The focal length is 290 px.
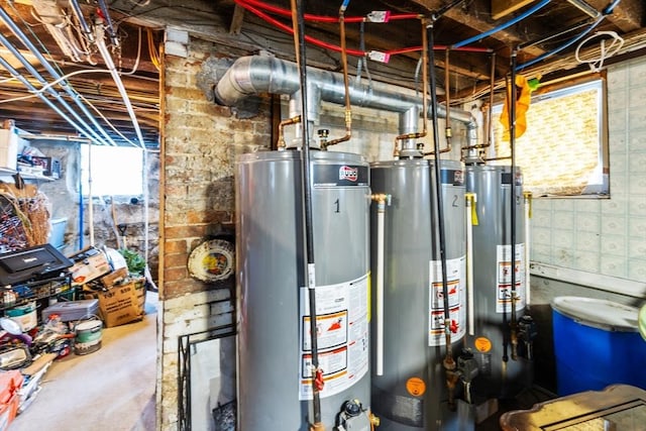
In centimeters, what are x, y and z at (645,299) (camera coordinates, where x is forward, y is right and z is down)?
(177, 194, 50)

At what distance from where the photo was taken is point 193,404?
153 centimetres

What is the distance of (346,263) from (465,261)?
90cm

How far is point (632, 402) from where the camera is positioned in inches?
41.5

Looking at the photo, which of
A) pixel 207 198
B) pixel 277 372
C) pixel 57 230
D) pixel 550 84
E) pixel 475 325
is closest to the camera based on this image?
pixel 277 372

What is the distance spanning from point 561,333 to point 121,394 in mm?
3202

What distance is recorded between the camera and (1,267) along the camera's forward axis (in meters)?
2.93

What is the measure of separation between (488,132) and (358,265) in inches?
78.8

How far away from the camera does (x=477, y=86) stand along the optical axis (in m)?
2.42

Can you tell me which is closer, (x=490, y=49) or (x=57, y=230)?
(x=490, y=49)

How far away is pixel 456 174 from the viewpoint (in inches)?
61.1

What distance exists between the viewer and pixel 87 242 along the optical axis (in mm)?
5055

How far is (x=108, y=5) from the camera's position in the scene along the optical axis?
139 centimetres

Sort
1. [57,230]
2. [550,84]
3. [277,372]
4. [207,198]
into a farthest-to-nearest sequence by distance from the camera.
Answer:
[57,230] → [550,84] → [207,198] → [277,372]

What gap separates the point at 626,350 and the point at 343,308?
1656 millimetres

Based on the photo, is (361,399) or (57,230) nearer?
(361,399)

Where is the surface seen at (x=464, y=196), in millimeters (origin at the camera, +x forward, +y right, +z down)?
(1632, 789, -107)

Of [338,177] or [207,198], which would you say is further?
[207,198]

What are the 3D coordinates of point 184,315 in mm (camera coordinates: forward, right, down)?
(1548, -732, 527)

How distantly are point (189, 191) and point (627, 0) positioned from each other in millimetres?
2491

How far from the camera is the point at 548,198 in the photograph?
221 cm

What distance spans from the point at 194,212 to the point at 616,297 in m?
2.66

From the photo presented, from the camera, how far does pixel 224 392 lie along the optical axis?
5.26 feet
